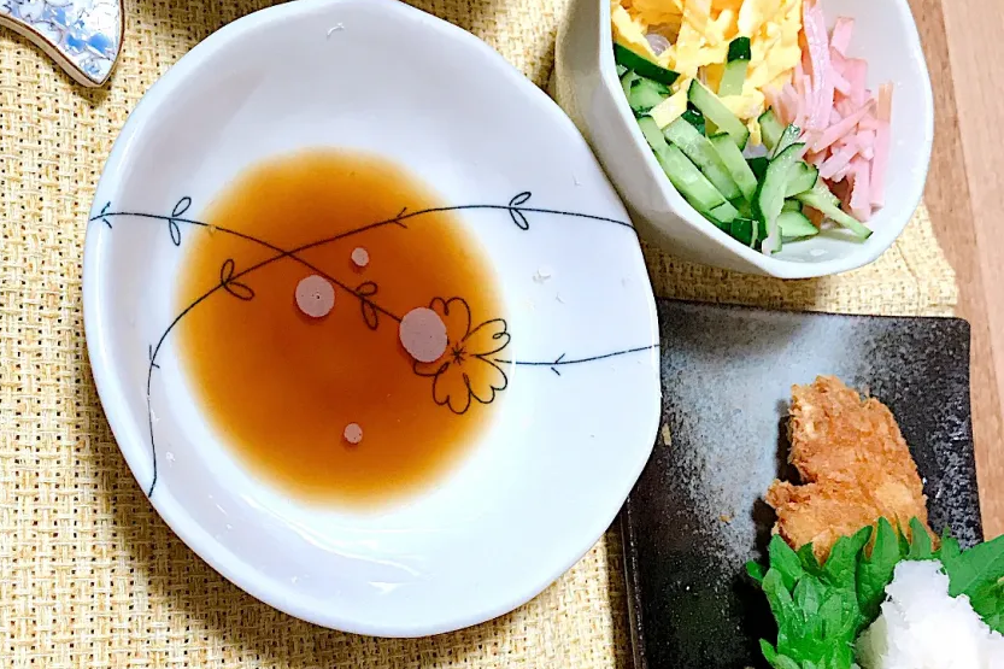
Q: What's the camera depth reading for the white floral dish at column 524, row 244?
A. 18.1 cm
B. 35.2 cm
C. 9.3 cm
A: B
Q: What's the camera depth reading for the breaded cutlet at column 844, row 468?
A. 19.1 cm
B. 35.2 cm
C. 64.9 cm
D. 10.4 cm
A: B
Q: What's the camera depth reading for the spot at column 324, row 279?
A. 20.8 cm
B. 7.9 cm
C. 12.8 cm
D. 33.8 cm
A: D
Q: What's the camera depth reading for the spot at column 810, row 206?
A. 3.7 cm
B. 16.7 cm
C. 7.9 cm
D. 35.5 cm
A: D
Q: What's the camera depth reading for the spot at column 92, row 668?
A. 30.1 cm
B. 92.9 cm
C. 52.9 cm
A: A
